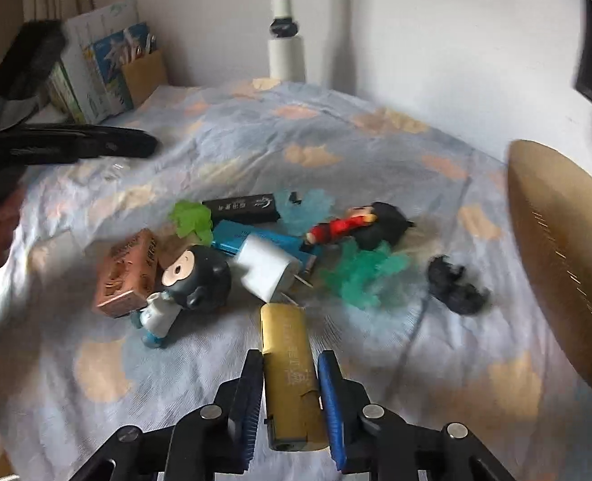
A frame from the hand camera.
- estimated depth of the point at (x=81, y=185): 29.4 cm
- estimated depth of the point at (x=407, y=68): 30.2 cm
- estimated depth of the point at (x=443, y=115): 31.6 cm
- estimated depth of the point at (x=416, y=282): 16.8 cm
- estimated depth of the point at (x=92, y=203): 25.7 cm
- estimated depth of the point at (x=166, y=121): 39.6 cm
